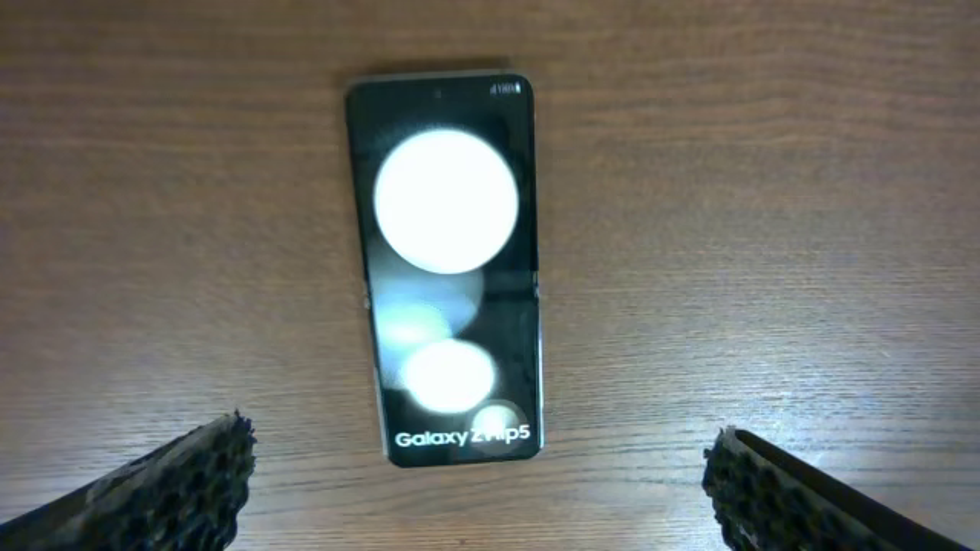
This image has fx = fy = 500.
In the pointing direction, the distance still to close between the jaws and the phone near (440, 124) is 124 millimeters.
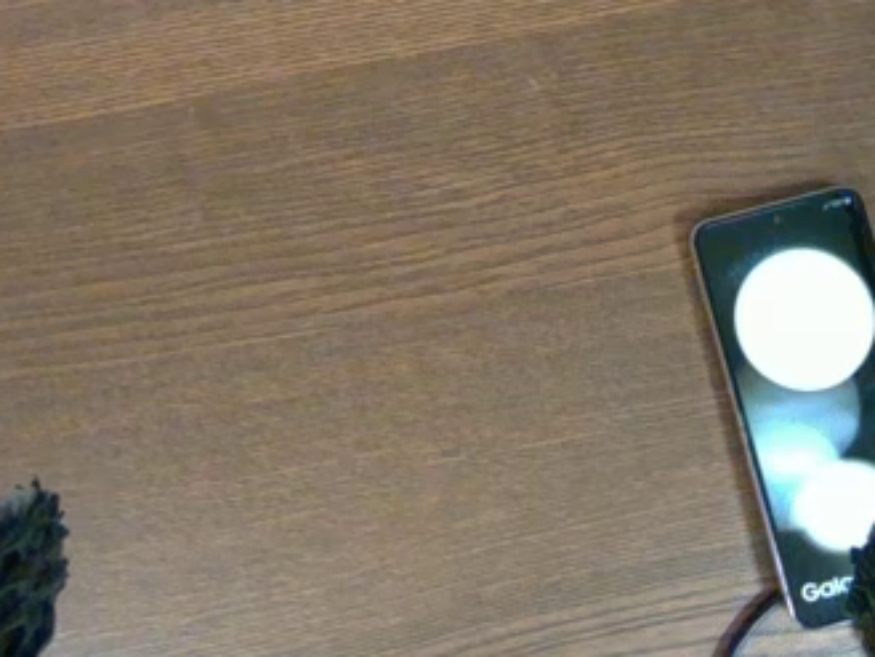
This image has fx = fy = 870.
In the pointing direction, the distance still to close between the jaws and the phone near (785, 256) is 237 millimeters.
